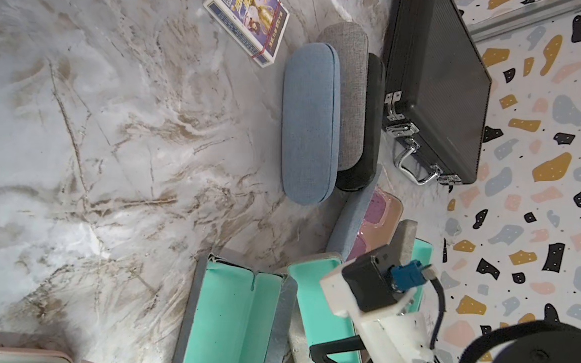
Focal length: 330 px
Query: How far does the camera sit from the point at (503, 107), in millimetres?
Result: 823 mm
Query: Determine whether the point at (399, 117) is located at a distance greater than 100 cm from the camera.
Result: no
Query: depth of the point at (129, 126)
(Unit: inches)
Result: 11 in
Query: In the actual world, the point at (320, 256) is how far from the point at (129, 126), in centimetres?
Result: 24 cm
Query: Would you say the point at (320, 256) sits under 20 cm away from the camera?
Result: no
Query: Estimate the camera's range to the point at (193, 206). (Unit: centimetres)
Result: 31 cm
